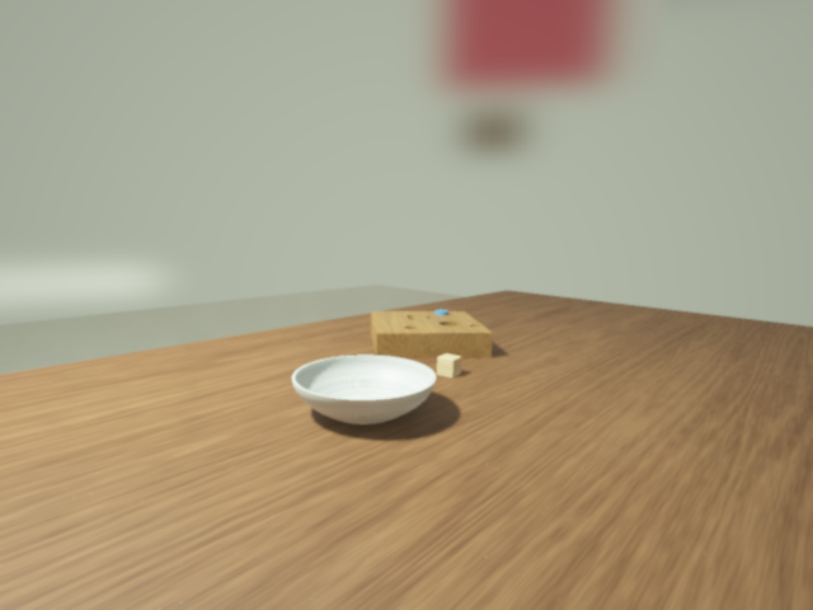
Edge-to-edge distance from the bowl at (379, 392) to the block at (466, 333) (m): 0.139 meters
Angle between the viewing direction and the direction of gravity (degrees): 81°
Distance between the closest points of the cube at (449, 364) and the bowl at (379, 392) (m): 0.094 meters
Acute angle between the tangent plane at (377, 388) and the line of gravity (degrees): 58°
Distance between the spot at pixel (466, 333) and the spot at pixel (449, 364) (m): 0.113 meters
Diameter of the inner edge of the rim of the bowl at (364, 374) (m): 0.161 meters
